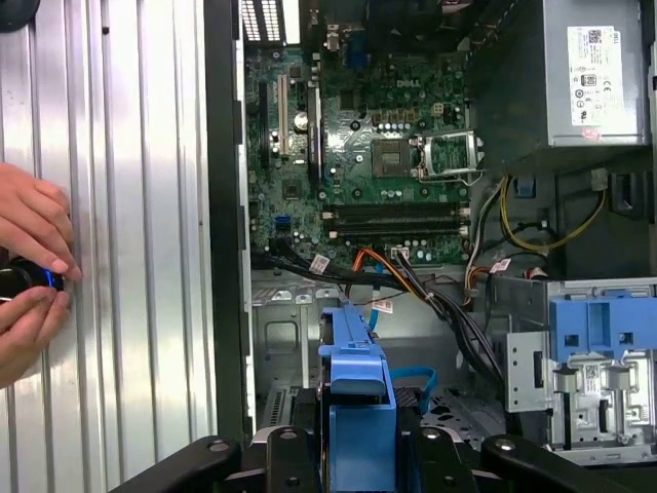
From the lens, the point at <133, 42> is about 459mm away.
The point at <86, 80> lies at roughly 457mm from the camera.
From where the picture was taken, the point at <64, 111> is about 455mm away.
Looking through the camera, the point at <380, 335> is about 468mm away.
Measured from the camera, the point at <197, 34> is 463mm away.
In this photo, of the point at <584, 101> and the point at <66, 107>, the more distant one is the point at <66, 107>.
